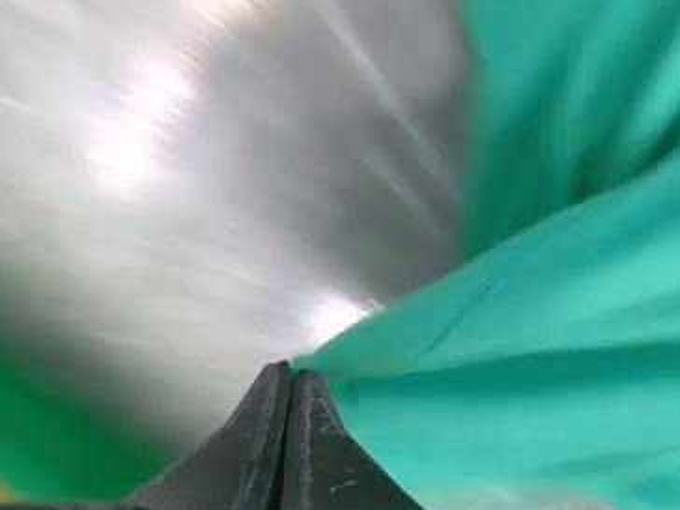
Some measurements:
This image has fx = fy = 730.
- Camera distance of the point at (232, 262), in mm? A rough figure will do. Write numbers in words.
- Two hundred thirty-five millimetres
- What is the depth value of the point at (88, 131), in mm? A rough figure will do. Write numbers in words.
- Two hundred nineteen millimetres
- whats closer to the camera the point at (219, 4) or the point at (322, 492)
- The point at (322, 492)
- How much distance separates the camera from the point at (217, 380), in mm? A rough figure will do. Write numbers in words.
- Two hundred fifty-one millimetres
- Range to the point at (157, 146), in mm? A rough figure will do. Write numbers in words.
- Two hundred twenty-one millimetres
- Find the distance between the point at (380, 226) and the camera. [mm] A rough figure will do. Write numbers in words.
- Two hundred thirty-two millimetres
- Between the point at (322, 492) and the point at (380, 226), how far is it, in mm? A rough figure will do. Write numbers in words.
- One hundred fifty-four millimetres
